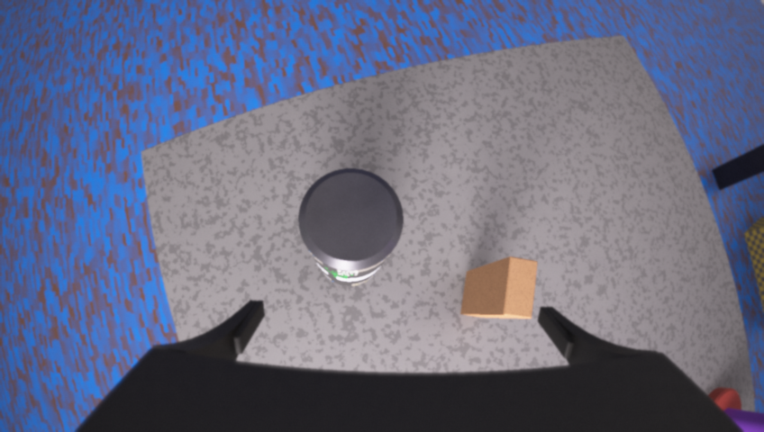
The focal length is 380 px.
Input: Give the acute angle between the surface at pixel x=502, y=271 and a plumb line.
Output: approx. 0°
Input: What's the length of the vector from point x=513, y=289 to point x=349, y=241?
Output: approx. 11.1 cm
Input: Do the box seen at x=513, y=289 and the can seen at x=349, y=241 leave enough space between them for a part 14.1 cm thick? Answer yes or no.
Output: no
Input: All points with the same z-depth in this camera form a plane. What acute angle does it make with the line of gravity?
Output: approx. 75°
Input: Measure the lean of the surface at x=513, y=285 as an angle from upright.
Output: approx. 89°
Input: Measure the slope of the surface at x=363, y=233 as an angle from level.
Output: approx. 0°
